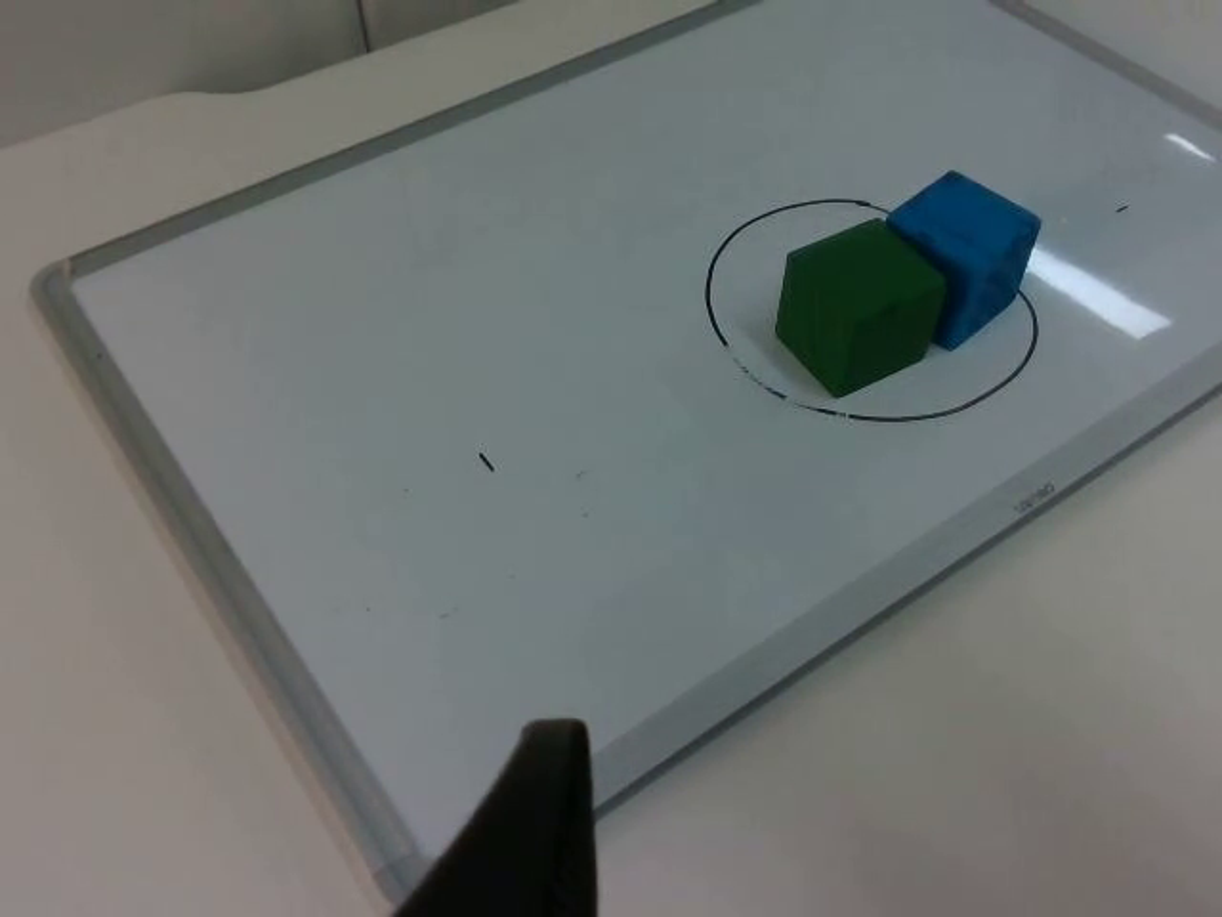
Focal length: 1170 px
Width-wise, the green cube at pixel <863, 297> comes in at 0.071 metres.
